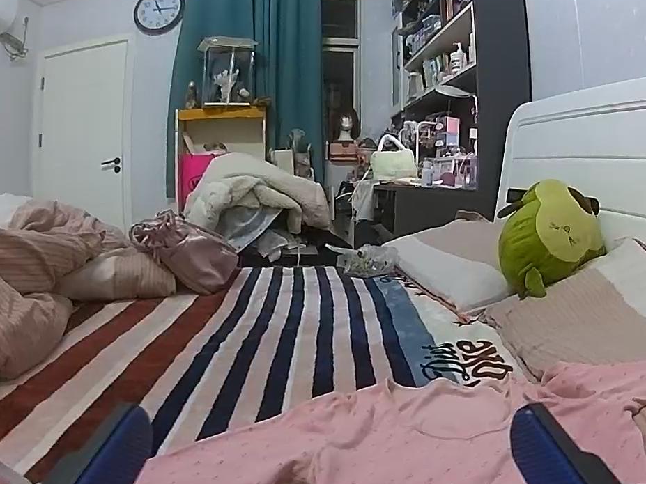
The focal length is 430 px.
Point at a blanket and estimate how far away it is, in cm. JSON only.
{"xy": [235, 181], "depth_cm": 180.7}
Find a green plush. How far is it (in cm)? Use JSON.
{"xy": [552, 235], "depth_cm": 81.3}
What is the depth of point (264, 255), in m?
1.975
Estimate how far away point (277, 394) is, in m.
0.622
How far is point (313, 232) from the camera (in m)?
2.106
